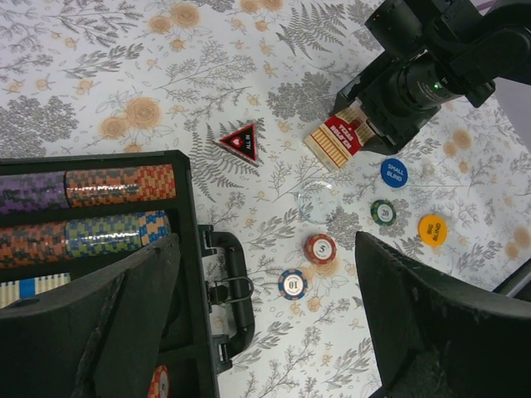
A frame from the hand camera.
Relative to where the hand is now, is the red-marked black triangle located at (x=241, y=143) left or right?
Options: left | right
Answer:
left
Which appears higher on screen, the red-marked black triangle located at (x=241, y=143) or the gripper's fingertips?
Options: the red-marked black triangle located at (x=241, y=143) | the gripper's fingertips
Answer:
the red-marked black triangle located at (x=241, y=143)
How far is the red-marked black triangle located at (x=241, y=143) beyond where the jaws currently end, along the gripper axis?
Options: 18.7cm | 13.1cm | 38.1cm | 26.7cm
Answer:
26.7cm
